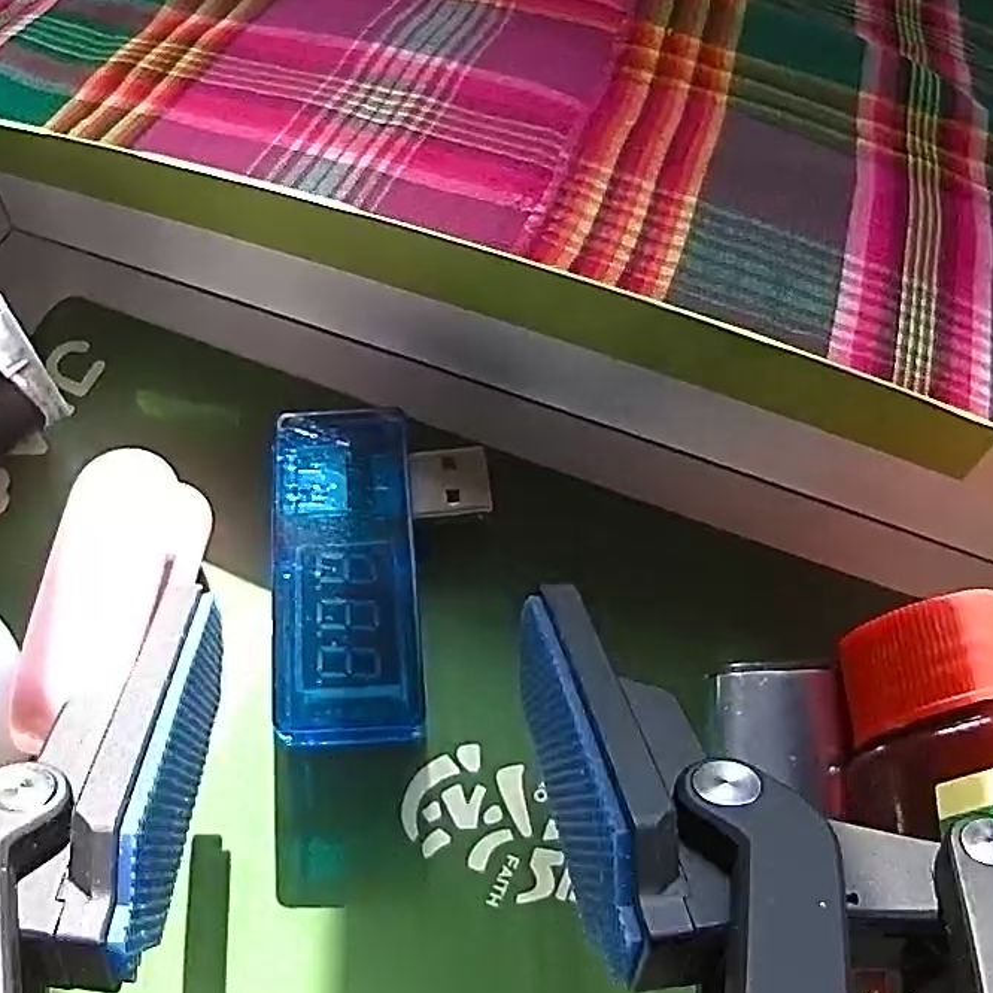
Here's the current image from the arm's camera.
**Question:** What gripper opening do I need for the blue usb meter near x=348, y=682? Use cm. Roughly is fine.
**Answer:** Looks like 2 cm.

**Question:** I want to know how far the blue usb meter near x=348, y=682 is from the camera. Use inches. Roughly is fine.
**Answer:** It's roughly 5 in from the lens.

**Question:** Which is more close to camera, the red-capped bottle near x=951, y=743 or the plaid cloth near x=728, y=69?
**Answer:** The red-capped bottle is nearer the lens.

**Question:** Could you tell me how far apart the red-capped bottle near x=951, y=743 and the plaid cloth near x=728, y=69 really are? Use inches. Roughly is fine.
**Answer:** It's about 7 in.

